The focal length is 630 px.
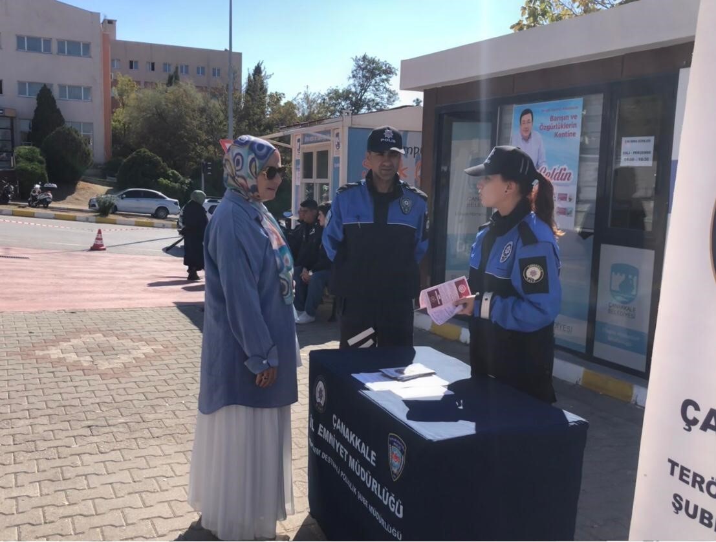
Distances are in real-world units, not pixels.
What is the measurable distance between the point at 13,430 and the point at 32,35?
49.1 meters

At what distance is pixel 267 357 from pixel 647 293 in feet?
13.9

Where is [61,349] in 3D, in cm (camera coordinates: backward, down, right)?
(-692, 86, -324)

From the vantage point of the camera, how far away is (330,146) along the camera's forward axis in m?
11.6

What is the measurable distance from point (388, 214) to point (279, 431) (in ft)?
5.05

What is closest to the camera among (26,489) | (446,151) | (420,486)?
(420,486)

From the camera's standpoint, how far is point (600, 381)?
19.6 feet

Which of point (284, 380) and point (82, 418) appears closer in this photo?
point (284, 380)

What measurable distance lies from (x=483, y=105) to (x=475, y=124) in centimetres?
65

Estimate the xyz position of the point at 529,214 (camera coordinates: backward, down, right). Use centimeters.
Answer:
(-302, -27, 82)

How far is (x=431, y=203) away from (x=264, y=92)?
39.3 metres

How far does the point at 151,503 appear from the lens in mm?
3660

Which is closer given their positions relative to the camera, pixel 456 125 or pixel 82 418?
pixel 82 418

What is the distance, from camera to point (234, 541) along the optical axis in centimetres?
316

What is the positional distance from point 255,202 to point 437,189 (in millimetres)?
5519

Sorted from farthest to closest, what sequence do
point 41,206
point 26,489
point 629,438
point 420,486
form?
1. point 41,206
2. point 629,438
3. point 26,489
4. point 420,486

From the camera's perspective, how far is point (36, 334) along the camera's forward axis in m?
7.54

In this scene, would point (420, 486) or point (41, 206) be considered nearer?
point (420, 486)

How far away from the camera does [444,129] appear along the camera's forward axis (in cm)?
827

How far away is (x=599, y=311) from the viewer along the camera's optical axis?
640cm

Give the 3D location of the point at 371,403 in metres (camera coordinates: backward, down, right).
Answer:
(-2.59, 0.54, 0.06)

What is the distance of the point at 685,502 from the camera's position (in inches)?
58.5

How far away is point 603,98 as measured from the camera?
6.22 metres
